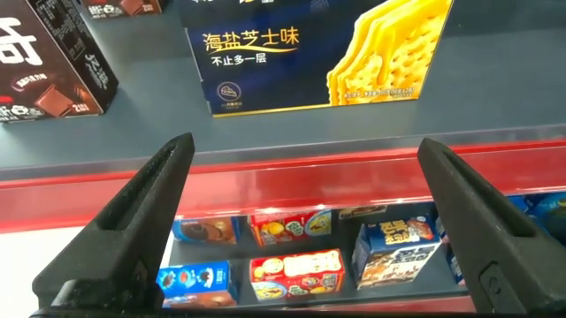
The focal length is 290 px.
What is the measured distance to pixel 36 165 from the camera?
198mm

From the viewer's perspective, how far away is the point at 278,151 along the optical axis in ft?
0.66

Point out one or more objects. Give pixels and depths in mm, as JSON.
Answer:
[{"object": "cracker box", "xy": [319, 53], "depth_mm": 197}]

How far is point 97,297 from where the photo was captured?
0.07 metres

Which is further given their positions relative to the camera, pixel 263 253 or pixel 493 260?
pixel 263 253

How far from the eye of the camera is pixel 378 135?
20.4 centimetres

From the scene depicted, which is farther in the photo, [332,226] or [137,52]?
[332,226]

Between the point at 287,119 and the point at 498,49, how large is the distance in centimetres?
21.4

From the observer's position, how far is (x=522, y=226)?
8.1 centimetres

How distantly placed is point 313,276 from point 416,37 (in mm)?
376

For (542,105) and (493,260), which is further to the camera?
(542,105)

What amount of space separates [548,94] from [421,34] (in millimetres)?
128

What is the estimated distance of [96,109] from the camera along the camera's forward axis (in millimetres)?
227

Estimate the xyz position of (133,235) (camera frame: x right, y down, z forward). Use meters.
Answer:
(-0.040, 0.019, 0.078)

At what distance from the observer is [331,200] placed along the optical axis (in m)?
0.21

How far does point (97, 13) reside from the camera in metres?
0.34

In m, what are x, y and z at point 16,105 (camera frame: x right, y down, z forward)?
(-0.202, -0.044, 0.219)

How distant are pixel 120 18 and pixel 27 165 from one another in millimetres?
231
